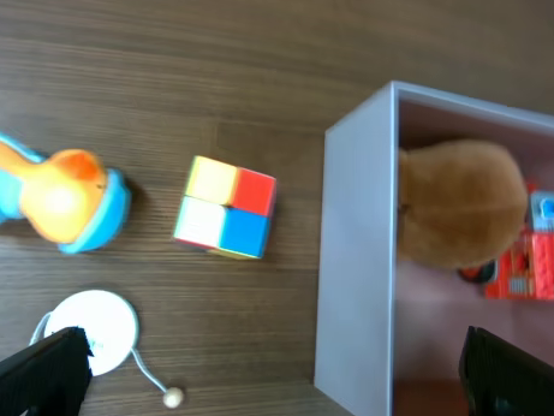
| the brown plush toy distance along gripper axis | 152 millimetres |
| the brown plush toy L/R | right |
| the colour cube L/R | left |
